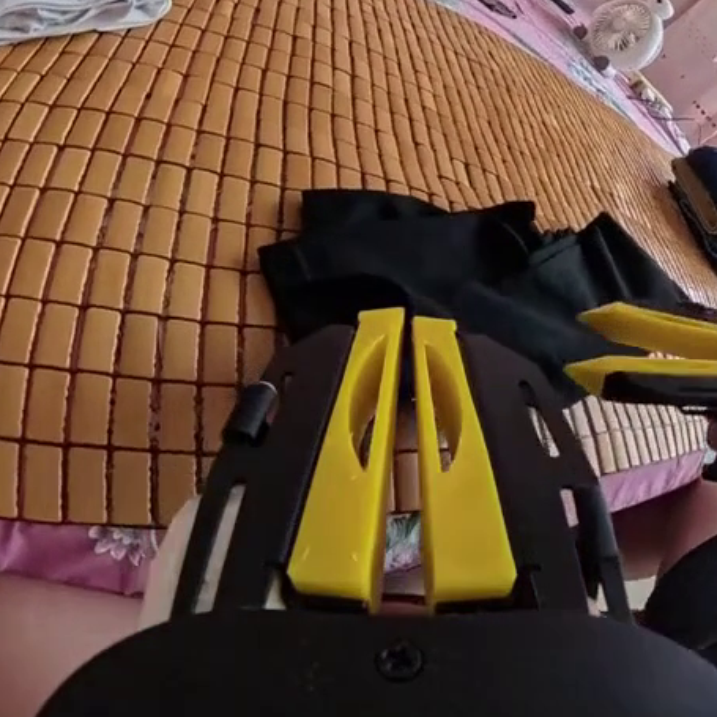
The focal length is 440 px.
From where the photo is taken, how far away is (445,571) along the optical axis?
6.4cm

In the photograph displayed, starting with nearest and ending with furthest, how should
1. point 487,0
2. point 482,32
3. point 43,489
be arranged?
point 43,489 < point 482,32 < point 487,0

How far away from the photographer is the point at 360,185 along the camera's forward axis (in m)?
0.34

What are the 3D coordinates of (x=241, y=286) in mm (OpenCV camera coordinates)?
(-72, -43, 267)

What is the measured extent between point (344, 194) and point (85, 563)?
0.28 meters

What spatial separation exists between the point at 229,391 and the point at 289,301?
0.07 m

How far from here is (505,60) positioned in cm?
61.1

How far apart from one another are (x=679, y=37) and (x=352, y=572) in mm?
2373

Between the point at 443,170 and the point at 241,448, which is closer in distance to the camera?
the point at 241,448

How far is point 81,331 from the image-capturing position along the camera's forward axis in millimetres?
213

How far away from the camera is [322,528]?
0.07 m

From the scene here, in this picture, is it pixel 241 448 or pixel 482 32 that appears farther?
pixel 482 32

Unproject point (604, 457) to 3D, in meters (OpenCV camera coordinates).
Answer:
(0.211, 0.092, 0.346)

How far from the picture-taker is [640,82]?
999 mm

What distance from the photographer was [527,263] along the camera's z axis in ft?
1.19

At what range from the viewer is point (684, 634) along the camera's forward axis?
0.912 ft

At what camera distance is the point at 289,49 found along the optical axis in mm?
372

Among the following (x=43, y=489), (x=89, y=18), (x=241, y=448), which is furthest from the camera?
(x=89, y=18)

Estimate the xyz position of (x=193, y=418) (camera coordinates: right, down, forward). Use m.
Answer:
(-0.087, 0.032, 0.226)

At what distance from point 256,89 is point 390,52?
220 millimetres

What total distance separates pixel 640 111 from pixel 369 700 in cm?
141.1

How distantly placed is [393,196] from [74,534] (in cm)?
29.8

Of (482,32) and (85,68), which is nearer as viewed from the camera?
(85,68)
